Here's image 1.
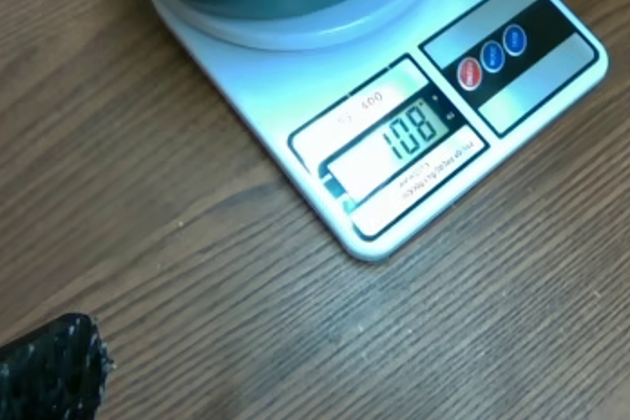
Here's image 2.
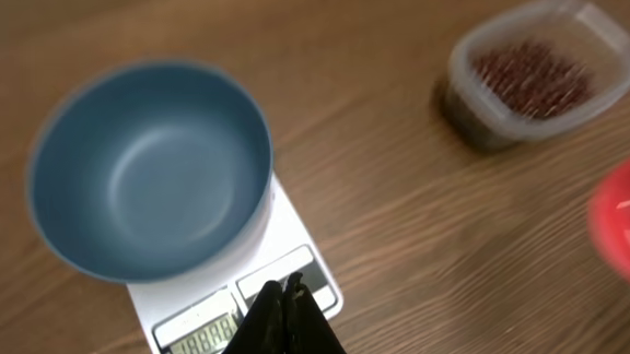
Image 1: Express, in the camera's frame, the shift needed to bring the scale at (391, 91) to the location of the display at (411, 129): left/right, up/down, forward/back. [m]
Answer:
right 0.008m, down 0.016m, back 0.005m
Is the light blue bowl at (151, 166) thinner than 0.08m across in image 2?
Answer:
no
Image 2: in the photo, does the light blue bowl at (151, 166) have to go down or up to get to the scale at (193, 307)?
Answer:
down
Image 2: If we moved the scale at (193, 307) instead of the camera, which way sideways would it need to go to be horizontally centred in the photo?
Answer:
right
